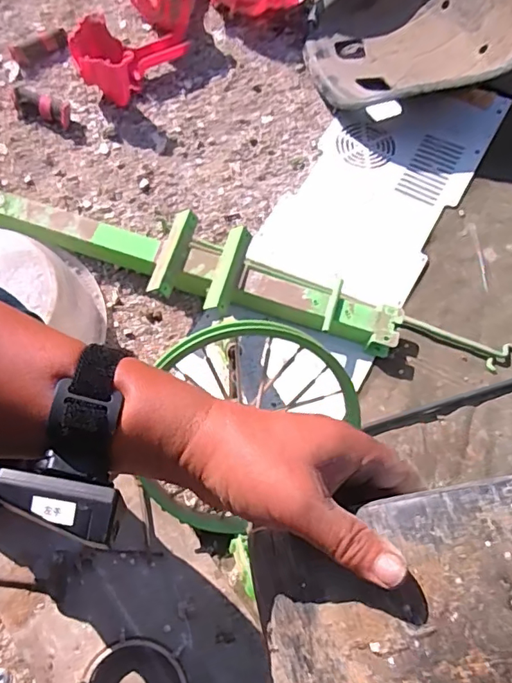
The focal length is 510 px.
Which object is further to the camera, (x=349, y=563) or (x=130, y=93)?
(x=130, y=93)

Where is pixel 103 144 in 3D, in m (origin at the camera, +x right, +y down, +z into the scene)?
(-0.305, -0.371, 1.032)

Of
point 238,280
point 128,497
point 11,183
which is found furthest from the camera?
point 11,183

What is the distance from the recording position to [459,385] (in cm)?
90.3

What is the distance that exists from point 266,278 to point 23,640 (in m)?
0.677

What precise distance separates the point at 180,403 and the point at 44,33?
1168 mm

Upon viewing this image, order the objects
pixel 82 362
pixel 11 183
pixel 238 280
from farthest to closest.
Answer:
1. pixel 11 183
2. pixel 238 280
3. pixel 82 362

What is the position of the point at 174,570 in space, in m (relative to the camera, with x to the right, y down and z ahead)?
(-0.124, 0.350, 0.719)

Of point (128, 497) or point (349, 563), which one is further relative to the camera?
point (128, 497)

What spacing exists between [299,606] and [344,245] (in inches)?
30.68

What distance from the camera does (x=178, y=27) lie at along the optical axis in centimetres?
110.2

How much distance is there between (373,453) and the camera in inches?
11.21

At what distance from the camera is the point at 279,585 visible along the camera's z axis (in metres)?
0.304

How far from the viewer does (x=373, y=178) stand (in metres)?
1.066

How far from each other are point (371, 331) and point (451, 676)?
26.64 inches

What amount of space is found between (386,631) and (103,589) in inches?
22.22

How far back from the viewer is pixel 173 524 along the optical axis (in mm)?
745

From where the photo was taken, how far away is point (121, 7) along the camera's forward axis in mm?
1147

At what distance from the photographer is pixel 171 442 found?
0.873 ft

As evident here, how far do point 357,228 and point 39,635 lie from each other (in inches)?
34.07

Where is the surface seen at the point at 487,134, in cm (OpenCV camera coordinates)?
(42.9, -37.8, 111.0)

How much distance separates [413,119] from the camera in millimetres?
1138

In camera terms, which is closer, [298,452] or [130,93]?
[298,452]
